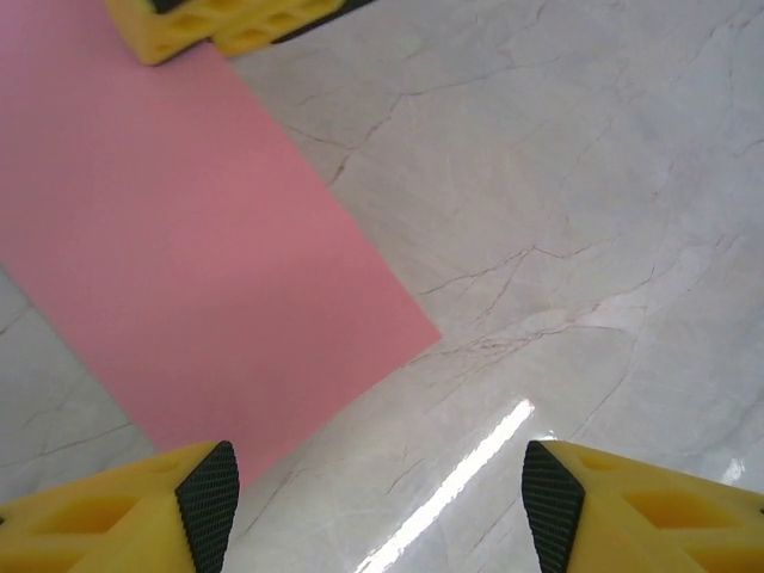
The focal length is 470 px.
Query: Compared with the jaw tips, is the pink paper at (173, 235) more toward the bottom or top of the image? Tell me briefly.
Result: The pink paper at (173, 235) is closer to the top edge than the jaw tips.
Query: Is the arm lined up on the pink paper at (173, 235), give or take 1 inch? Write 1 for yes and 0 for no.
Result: 0
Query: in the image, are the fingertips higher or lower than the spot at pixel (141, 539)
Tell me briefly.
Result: In the image, the fingertips appear higher than the spot at pixel (141, 539).
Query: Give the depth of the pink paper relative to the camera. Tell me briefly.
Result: About 6.4 inches from the camera.
